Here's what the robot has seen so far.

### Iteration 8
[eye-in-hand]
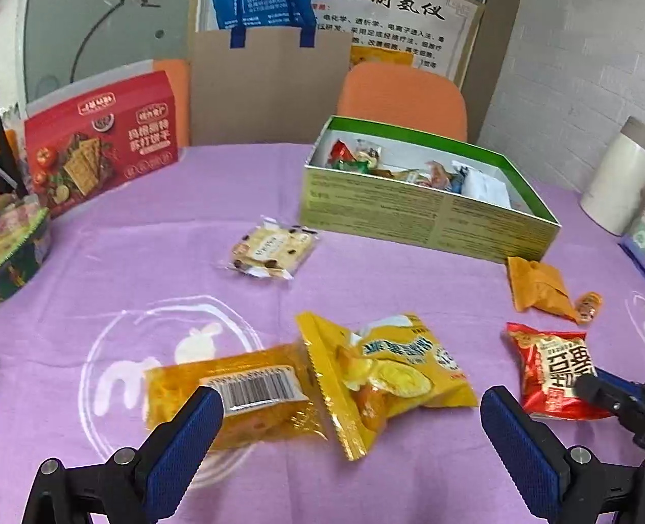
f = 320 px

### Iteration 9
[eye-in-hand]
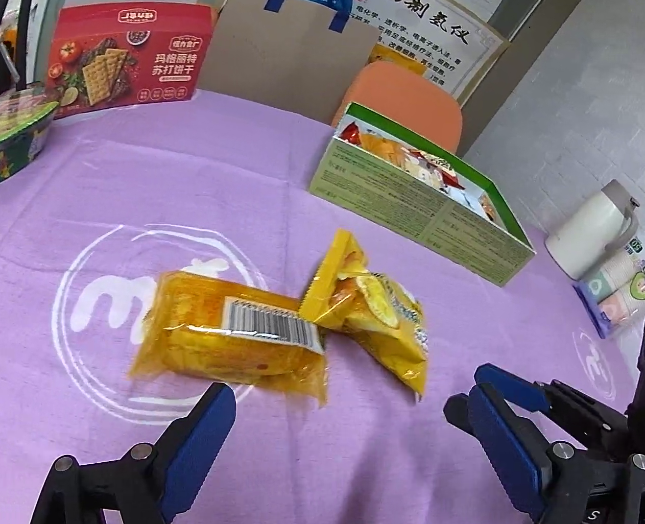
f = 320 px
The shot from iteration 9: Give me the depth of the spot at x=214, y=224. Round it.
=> 24 centimetres.
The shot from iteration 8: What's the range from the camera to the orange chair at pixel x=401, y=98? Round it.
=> 71 centimetres.
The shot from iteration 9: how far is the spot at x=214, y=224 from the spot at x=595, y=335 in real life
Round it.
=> 68 centimetres.
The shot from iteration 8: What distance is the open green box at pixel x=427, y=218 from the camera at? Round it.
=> 30 centimetres.
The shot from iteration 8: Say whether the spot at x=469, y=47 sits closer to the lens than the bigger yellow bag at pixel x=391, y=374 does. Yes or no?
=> No.
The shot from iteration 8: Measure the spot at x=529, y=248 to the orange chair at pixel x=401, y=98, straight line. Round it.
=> 58 centimetres.
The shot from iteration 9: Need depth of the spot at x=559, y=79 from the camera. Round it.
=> 72 centimetres.
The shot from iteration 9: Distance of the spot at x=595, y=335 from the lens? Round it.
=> 44 centimetres.
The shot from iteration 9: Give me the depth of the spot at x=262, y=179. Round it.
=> 32 centimetres.
